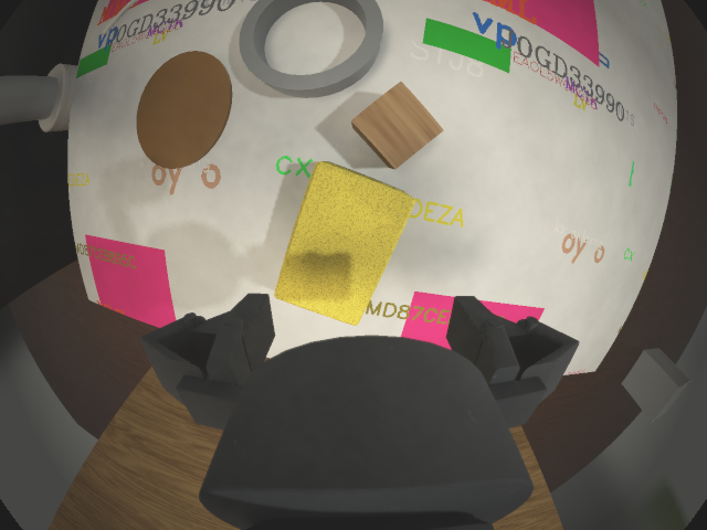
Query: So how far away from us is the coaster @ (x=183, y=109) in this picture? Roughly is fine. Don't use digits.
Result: sixteen centimetres
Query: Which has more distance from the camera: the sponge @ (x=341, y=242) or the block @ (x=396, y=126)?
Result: the sponge
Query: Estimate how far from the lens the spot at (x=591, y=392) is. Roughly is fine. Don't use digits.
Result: one hundred twenty-six centimetres
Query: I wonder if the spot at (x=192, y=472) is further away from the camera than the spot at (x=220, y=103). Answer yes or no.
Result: yes
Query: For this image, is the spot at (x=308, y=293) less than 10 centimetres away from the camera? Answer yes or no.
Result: no
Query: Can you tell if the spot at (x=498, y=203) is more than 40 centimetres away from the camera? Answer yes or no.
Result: no
